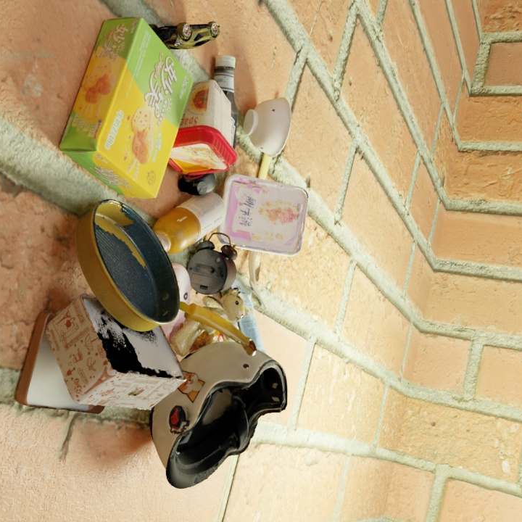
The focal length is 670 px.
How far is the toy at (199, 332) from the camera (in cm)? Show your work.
Endpoints: (171, 339), (246, 307)
Real size ~ 14.3 cm
Size in pixels = sqrt((246 - 171)**2 + (339 - 307)**2) = 82 px
Distance = focal length * real size / size in pixels = 670 * 14.3 / 82 = 116.8 cm
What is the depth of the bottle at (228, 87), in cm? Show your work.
Endpoints: (228, 55), (233, 149)
Real size ~ 17.0 cm
Size in pixels = sqrt((233 - 228)**2 + (149 - 55)**2) = 94 px
Distance = focal length * real size / size in pixels = 670 * 17.0 / 94 = 121.2 cm
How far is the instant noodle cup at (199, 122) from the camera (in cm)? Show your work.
Endpoints: (214, 80), (184, 175)
Real size ~ 16.5 cm
Size in pixels = sqrt((214 - 184)**2 + (175 - 80)**2) = 100 px
Distance = focal length * real size / size in pixels = 670 * 16.5 / 100 = 110.5 cm
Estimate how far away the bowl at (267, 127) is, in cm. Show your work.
Endpoints: (273, 98), (273, 158)
Real size ~ 11.7 cm
Size in pixels = 158 - 98 = 60 px
Distance = focal length * real size / size in pixels = 670 * 11.7 / 60 = 130.6 cm
